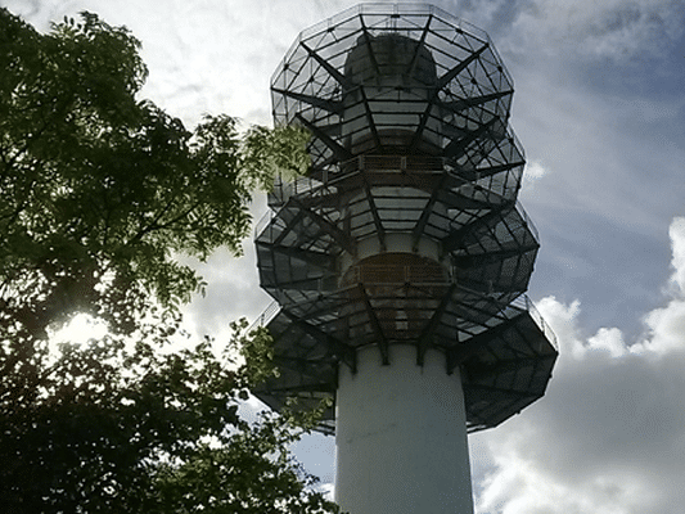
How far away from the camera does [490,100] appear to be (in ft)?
123

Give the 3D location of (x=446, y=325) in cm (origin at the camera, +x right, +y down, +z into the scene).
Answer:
(420, 278, 3195)

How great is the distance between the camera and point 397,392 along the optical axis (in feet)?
101

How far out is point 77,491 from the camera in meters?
10.6

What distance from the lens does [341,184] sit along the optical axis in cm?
3422

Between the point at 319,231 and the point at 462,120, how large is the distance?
889 centimetres

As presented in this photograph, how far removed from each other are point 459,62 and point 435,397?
15.7 meters

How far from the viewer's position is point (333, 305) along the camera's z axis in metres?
31.8

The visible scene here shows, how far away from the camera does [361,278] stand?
32.7 metres

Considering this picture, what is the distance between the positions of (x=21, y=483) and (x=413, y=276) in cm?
2391

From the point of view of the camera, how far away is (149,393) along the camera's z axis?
37.3 feet

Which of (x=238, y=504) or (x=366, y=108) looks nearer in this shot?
(x=238, y=504)

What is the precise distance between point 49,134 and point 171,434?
479 centimetres

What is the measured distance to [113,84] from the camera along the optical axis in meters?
12.2

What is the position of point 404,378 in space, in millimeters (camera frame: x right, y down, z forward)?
(2436, 4794, 31225)

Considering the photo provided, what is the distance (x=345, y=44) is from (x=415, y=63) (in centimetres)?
342

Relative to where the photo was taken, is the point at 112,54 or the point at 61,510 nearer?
the point at 61,510

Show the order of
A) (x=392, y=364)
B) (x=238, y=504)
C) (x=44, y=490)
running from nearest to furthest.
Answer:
(x=44, y=490)
(x=238, y=504)
(x=392, y=364)

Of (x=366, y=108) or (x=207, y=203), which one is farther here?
(x=366, y=108)

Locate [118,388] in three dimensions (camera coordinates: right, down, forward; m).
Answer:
(-3.31, 1.95, 11.71)

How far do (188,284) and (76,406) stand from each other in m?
3.75

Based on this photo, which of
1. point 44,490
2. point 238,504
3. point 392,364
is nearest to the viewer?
point 44,490

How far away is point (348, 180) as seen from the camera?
112 feet
